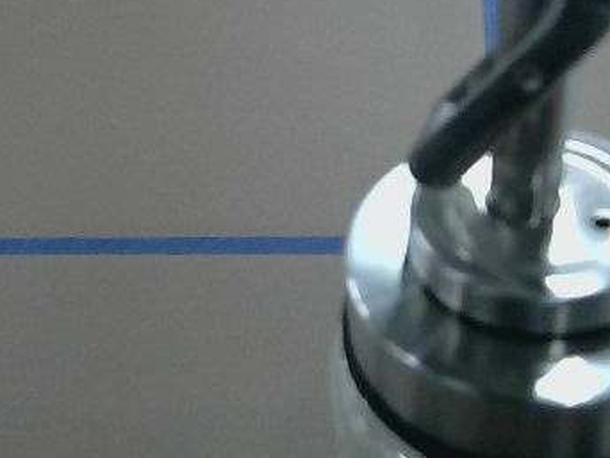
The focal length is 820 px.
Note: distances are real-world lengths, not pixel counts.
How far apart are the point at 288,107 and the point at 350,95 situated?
0.105ft

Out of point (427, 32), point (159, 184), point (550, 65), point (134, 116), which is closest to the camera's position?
point (550, 65)

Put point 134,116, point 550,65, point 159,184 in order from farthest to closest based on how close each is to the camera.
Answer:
point 134,116 > point 159,184 > point 550,65

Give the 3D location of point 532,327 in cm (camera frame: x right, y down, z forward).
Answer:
(4.1, 1.8, 14.8)

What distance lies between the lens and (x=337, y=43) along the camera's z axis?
17.78 inches

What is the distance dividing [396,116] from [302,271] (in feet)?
0.352

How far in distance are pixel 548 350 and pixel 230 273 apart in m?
0.203

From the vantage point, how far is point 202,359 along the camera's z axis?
1.011ft

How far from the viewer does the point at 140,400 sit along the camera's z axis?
298 millimetres

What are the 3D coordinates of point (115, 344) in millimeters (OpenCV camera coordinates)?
(-73, 45, 317)

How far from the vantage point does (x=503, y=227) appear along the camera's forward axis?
15.3 cm

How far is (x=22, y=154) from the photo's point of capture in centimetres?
40.9

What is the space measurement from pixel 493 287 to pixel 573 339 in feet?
0.058

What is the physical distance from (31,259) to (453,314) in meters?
0.249

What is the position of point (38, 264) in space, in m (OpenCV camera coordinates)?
(-0.114, 0.015, 0.353)

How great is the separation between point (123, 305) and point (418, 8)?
0.819 feet

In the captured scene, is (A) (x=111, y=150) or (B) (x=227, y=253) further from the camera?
(A) (x=111, y=150)

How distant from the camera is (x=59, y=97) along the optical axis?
1.449ft

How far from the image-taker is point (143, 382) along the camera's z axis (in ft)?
0.996

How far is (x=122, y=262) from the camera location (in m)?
0.349

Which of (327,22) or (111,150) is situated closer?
(111,150)

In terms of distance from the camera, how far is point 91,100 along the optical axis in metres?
0.436

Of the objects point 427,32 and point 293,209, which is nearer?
point 293,209
